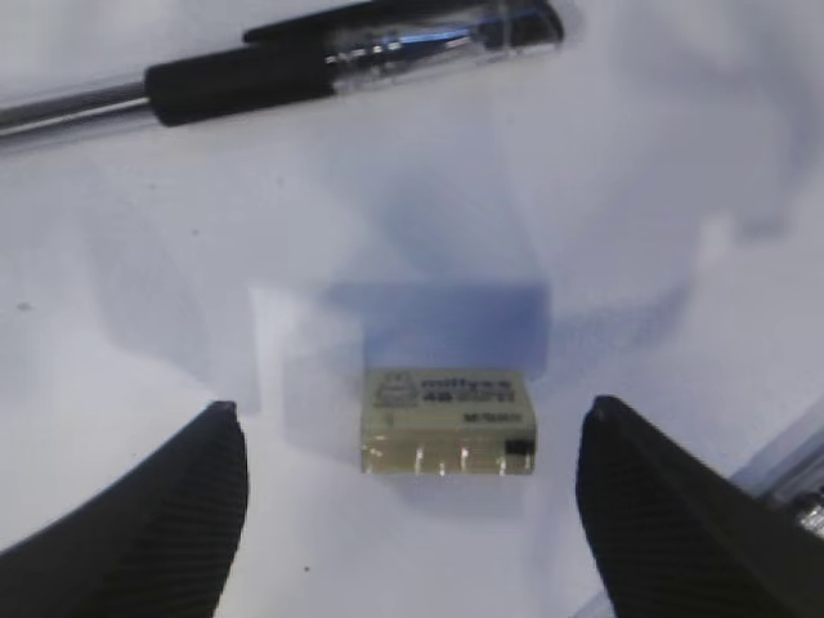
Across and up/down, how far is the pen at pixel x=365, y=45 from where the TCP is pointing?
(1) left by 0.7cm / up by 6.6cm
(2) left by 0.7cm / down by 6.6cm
1

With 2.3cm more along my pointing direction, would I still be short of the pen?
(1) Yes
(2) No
2

